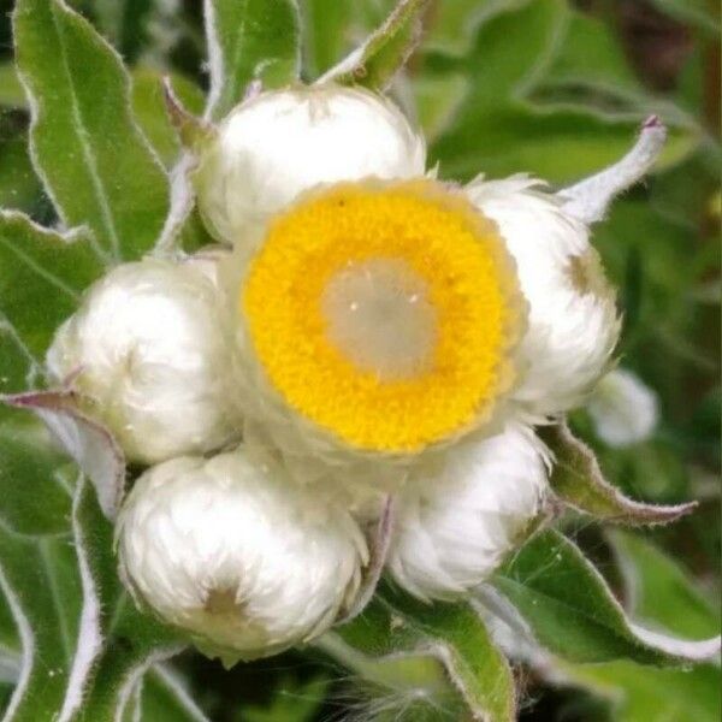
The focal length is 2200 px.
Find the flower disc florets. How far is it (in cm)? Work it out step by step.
Pixel: (379, 318)
Endpoints: (240, 342), (516, 291)
Size in the image = sqrt((516 - 240)^2 + (342 - 291)^2) = 281 px
Real size: about 1.5 cm
Depth = focal length * real size / size in the image = 2200 * 1.5 / 281 = 11.7 cm
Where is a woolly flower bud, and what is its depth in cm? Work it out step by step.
Pixel: (237, 554)
Endpoints: (122, 513), (353, 592)
Size in the image = sqrt((353 - 122)^2 + (592 - 513)^2) = 244 px
Real size: about 1.3 cm
Depth = focal length * real size / size in the image = 2200 * 1.3 / 244 = 11.7 cm
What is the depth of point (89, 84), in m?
0.141
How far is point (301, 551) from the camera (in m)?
0.116
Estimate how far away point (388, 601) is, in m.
0.130
